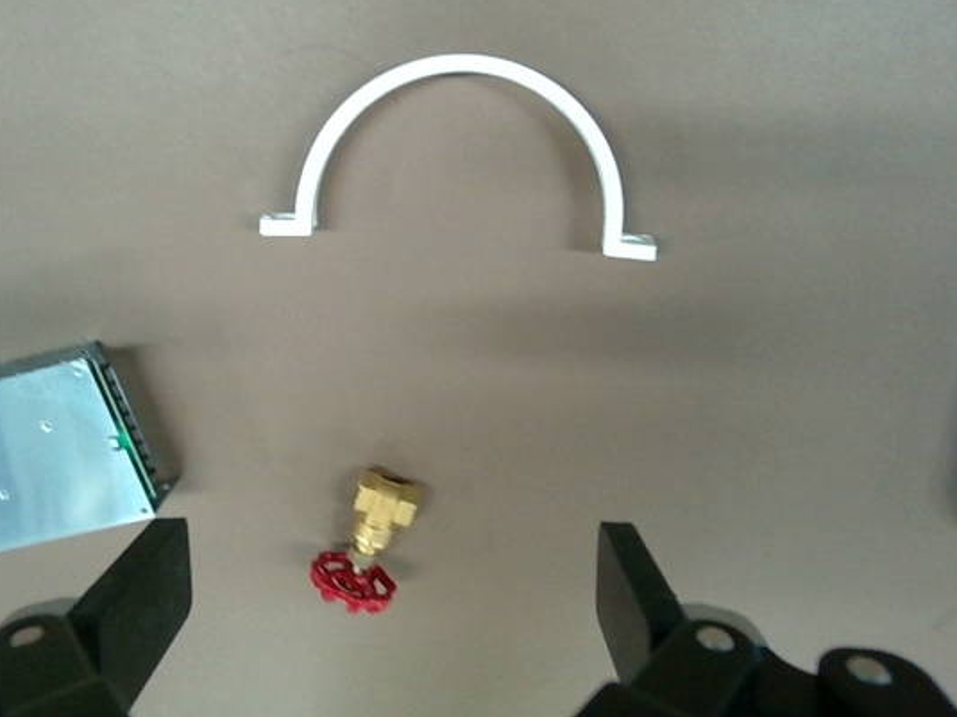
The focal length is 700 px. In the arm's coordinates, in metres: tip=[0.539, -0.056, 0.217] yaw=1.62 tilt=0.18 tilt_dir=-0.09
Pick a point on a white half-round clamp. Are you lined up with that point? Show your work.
White half-round clamp: pixel (462, 65)
Spot straight below the gripper: (427, 302)
Gap right in the picture ≈ 0.021 m
Gap up in the picture ≈ 0.122 m
Picture right, in the arm's axes = (cos(yaw), sin(yaw)) = (cos(1.62), sin(1.62)) = (-0.049, 0.999)
Picture up, in the arm's axes = (-sin(yaw), cos(yaw)) = (-0.999, -0.049)
Move = gap right × picture right + gap up × picture up = 0.021 × (-0.049, 0.999) + 0.122 × (-0.999, -0.049) = (-0.123, 0.015) m
New position = tip + move = (0.539, -0.056) + (-0.123, 0.015) = (0.416, -0.041) m
Length of the move = √((-0.123)² + 0.015²) = 0.124 m
Lined up (within 0.02 m)? 0.124 ≥ 0.02, so no
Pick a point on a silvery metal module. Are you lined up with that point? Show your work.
Silvery metal module: pixel (24, 449)
Spot straight below the gripper: (427, 302)
Gap right in the picture ≈ -0.219 m
Gap up in the picture ≈ -0.069 m
Picture right, in the arm's axes = (cos(yaw), sin(yaw)) = (cos(1.62), sin(1.62)) = (-0.049, 0.999)
Picture up, in the arm's axes = (-sin(yaw), cos(yaw)) = (-0.999, -0.049)
Move = gap right × picture right + gap up × picture up = -0.219 × (-0.049, 0.999) + (-0.069) × (-0.999, -0.049) = (0.080, -0.215) m
New position = tip + move = (0.539, -0.056) + (0.080, -0.215) = (0.619, -0.271) m
Length of the move = √(0.080² + (-0.215)²) = 0.229 m
Lined up (within 0.02 m)? 0.229 ≥ 0.02, so no
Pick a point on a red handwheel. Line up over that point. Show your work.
Red handwheel: pixel (353, 583)
Spot straight below the gripper: (427, 302)
Gap right in the picture ≈ -0.046 m
Gap up in the picture ≈ -0.160 m
Picture right, in the arm's axes = (cos(yaw), sin(yaw)) = (cos(1.62), sin(1.62)) = (-0.049, 0.999)
Picture up, in the arm's axes = (-sin(yaw), cos(yaw)) = (-0.999, -0.049)
Move = gap right × picture right + gap up × picture up = -0.046 × (-0.049, 0.999) + (-0.160) × (-0.999, -0.049) = (0.162, -0.038) m
New position = tip + move = (0.539, -0.056) + (0.162, -0.038) = (0.701, -0.094) m
Length of the move = √(0.162² + (-0.038)²) = 0.166 m
Lined up before moving (within 0.02 m)? 0.166 ≥ 0.02, so no
